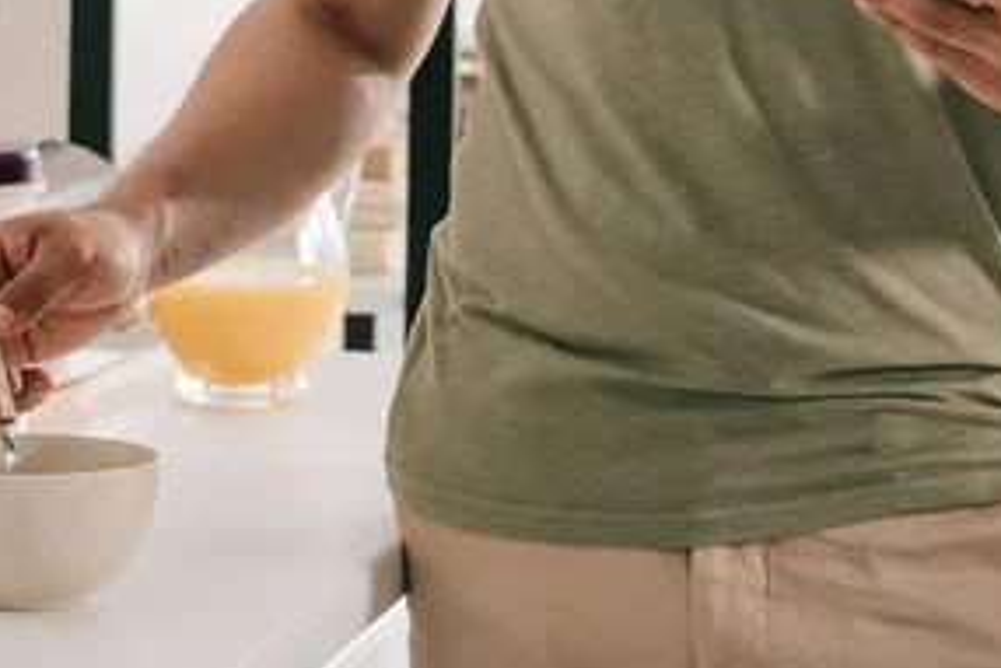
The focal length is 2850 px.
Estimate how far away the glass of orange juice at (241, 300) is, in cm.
198.2
